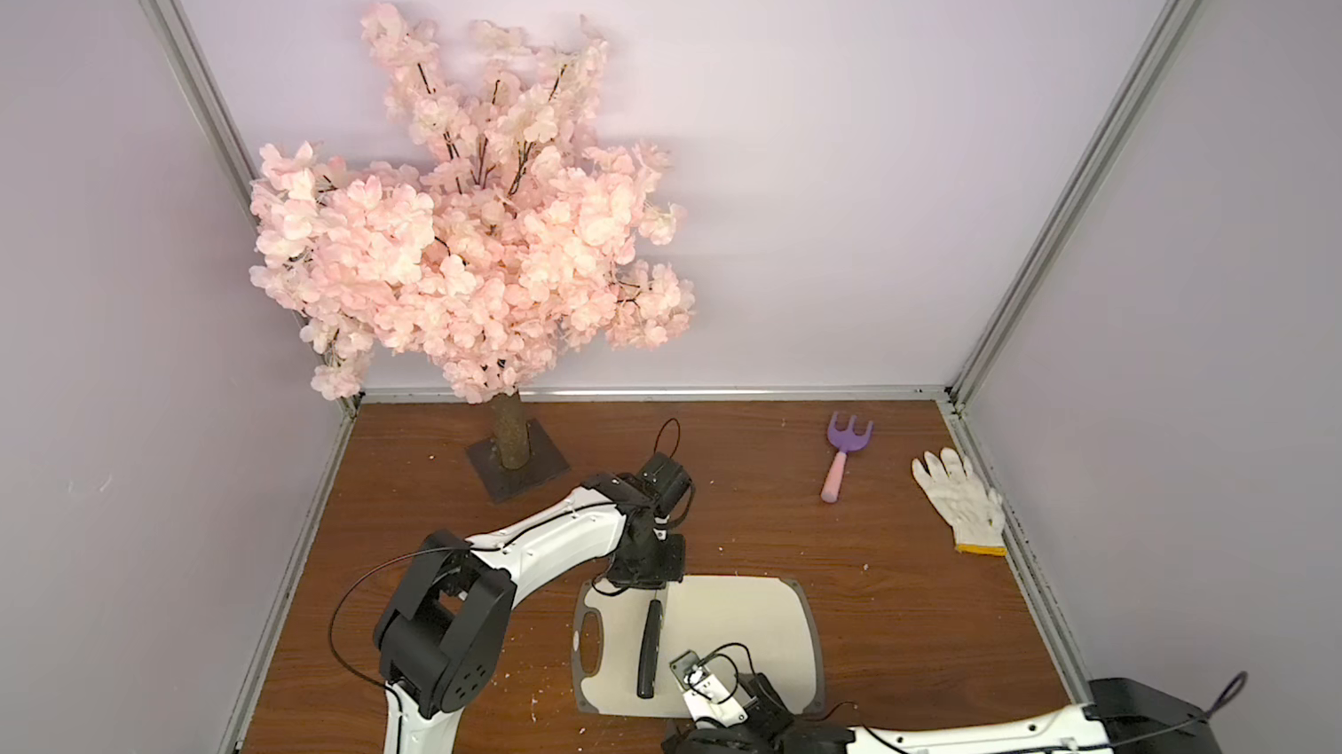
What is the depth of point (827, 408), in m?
1.210
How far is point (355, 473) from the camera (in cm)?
113.2
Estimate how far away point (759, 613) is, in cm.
94.6
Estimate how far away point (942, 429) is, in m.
1.181
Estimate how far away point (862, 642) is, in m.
0.923
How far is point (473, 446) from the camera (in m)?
1.159
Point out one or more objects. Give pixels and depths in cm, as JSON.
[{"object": "dark metal tree base plate", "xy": [545, 463], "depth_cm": 113.9}, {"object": "pink artificial blossom tree", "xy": [479, 250], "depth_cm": 73.5}, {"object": "white work glove", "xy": [974, 514], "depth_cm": 105.2}, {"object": "purple pink garden fork", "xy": [846, 441], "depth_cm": 114.7}]
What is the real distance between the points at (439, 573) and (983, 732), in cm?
43.9
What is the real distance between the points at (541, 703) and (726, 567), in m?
0.343
